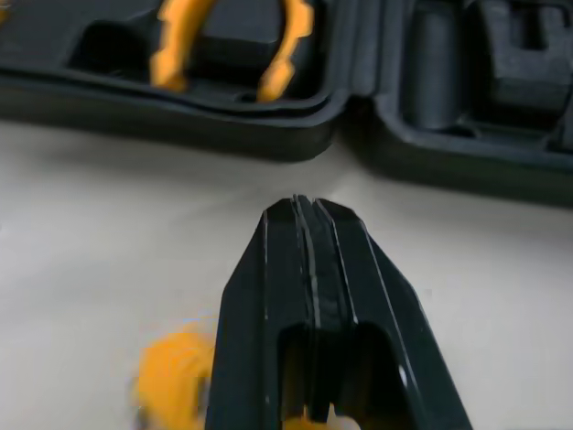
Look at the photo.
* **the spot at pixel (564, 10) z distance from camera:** 13.7 cm
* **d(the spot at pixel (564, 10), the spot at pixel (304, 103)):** 11.5 cm
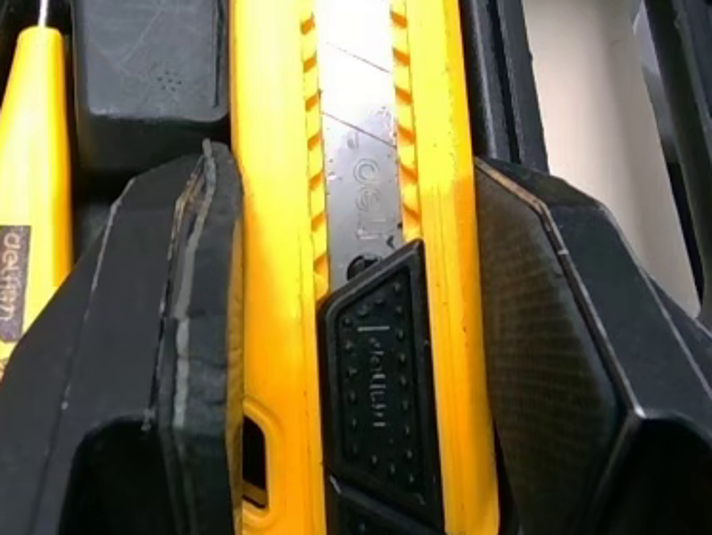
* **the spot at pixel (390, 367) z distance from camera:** 8.9 cm
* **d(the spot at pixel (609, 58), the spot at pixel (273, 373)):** 8.9 cm
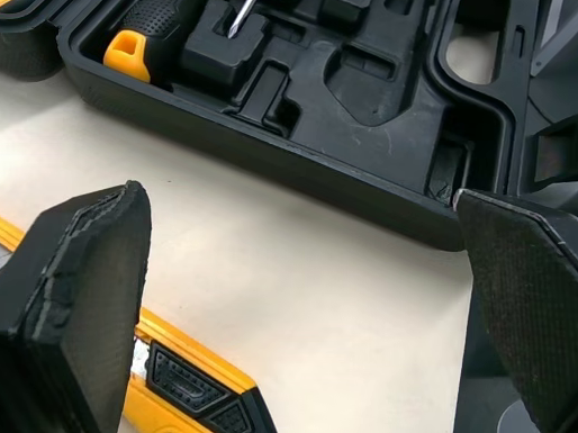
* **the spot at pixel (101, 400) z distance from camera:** 6.5 cm
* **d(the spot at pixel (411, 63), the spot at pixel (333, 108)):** 6.8 cm
